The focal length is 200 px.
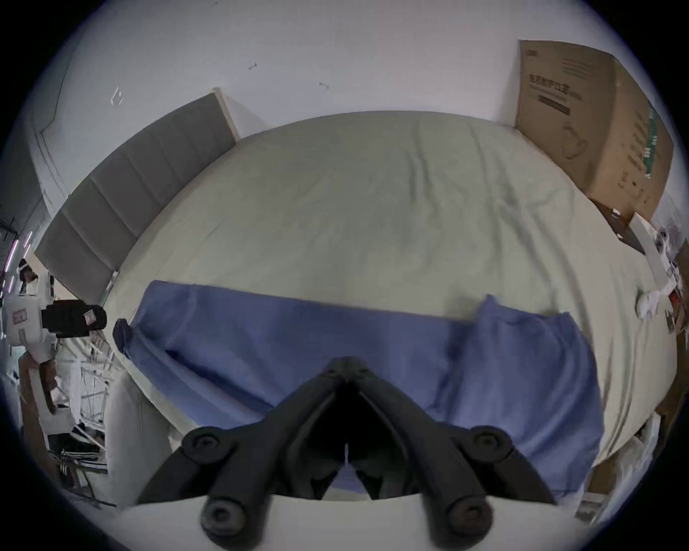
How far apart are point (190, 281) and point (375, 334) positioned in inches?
12.27

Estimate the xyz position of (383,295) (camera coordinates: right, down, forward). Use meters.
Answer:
(0.041, 0.021, 0.215)

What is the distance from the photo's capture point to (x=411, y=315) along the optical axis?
195 mm

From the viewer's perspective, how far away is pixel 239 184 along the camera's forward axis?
46.1cm

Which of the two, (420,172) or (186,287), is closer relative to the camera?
(186,287)

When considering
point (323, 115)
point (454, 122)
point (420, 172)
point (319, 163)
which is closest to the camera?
point (420, 172)

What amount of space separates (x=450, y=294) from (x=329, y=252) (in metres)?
0.156

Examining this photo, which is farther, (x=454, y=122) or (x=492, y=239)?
(x=454, y=122)

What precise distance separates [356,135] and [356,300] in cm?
54.9

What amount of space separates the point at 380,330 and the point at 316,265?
0.377 feet

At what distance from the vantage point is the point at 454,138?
445 millimetres

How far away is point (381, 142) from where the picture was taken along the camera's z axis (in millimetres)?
457

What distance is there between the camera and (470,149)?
396mm

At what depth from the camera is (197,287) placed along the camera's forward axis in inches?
10.63

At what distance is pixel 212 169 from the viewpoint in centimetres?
67.4

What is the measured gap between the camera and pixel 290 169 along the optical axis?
443 millimetres

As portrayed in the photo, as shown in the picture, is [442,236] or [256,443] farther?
[442,236]

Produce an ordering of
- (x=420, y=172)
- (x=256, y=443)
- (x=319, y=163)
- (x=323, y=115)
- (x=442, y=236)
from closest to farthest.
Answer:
1. (x=256, y=443)
2. (x=442, y=236)
3. (x=420, y=172)
4. (x=319, y=163)
5. (x=323, y=115)

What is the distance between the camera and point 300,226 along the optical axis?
0.998ft

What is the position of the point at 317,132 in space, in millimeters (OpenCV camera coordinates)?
(-95, -510, 608)

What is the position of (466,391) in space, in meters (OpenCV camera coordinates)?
(0.099, 0.094, 0.129)

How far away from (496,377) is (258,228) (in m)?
0.381

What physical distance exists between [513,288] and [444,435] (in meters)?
0.221
